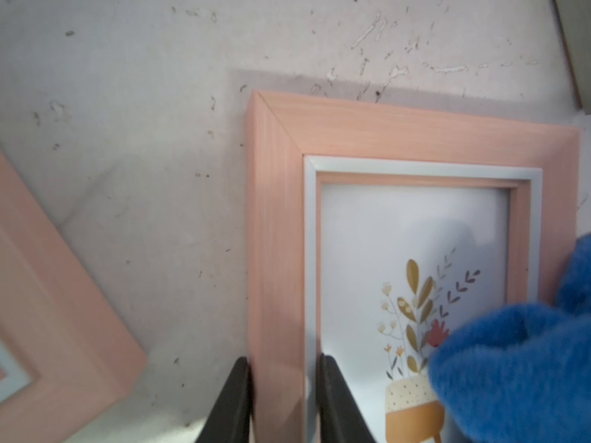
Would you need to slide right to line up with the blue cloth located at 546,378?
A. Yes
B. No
A
